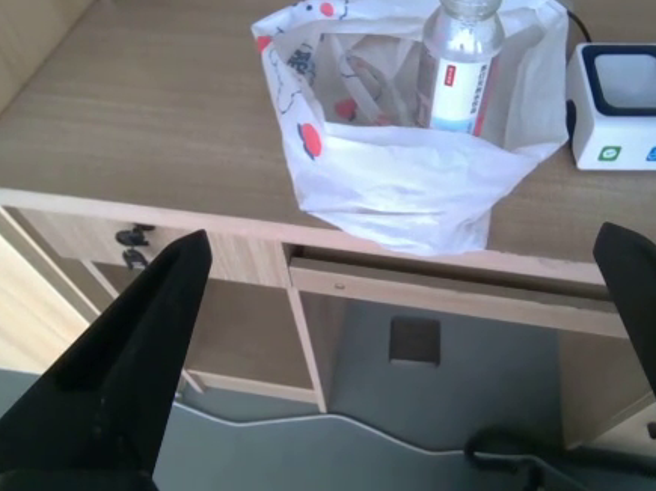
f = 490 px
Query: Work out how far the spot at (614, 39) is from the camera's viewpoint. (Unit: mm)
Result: 598 mm.
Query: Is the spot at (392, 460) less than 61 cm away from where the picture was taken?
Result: No.
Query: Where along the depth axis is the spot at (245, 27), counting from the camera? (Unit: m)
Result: 0.634 m.
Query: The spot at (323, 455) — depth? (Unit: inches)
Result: 40.7 in.
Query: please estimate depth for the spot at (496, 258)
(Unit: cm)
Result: 43.1 cm.
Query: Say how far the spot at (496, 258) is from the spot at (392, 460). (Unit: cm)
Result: 73.6 cm.
